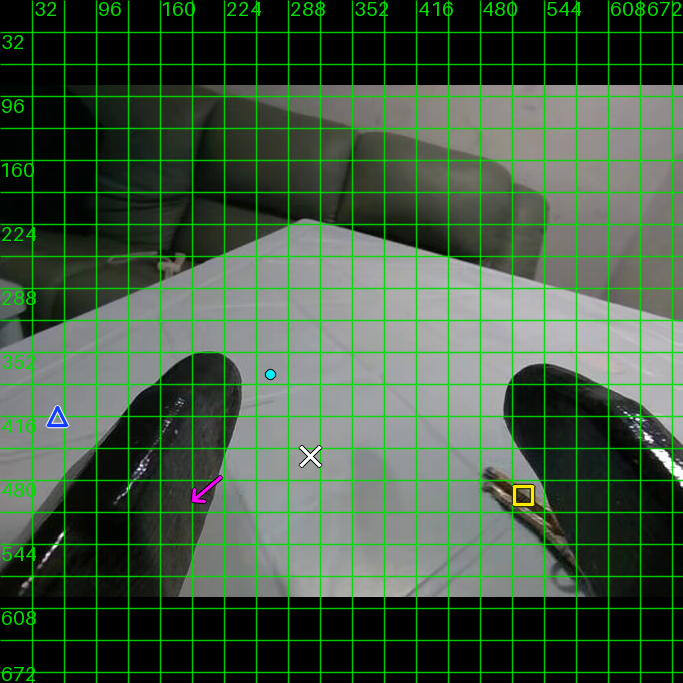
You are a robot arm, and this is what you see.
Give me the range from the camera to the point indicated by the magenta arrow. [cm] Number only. 7.6
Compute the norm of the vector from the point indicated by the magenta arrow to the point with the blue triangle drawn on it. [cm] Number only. 13.9
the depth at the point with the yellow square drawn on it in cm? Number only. 20.2
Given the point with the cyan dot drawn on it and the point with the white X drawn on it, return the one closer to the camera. point with the white X drawn on it
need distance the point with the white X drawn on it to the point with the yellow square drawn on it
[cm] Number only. 10.1
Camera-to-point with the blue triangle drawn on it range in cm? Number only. 17.8
